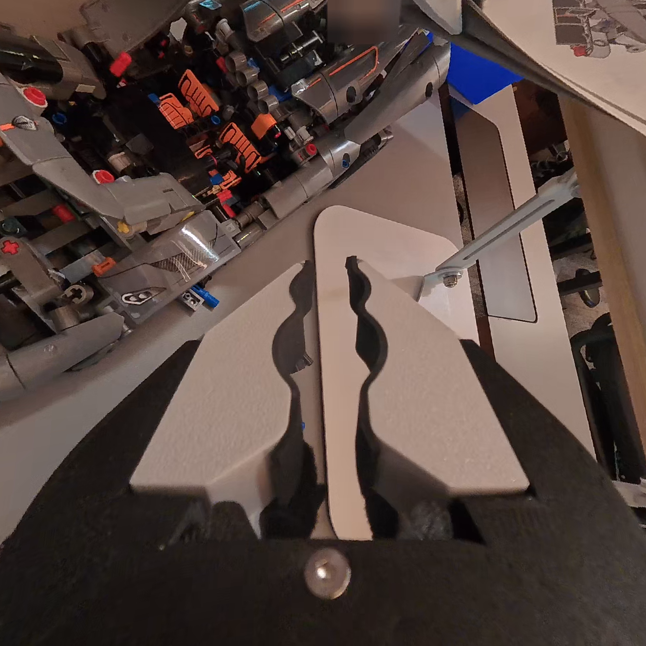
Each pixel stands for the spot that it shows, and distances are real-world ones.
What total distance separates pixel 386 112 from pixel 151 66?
126mm

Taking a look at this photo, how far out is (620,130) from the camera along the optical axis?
14.5cm

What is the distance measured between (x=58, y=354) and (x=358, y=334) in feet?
0.373

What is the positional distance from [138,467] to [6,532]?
133 millimetres

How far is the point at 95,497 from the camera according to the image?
6.4 centimetres

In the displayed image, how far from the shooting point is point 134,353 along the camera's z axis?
7.47 inches

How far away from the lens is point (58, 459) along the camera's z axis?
0.166m

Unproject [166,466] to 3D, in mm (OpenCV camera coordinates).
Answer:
(-26, 24, 68)

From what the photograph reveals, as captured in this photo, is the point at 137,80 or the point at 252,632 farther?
the point at 137,80

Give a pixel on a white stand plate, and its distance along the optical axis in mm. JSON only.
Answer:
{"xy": [334, 340], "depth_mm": 254}

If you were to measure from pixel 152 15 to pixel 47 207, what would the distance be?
9.6 centimetres

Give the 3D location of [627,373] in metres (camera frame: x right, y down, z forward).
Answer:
(0.116, 0.019, 0.148)

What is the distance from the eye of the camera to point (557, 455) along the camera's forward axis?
0.069 metres

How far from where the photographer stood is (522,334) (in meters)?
0.396

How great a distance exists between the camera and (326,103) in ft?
0.660

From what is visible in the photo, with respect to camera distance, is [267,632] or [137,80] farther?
[137,80]

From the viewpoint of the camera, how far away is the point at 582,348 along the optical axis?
4.043 feet
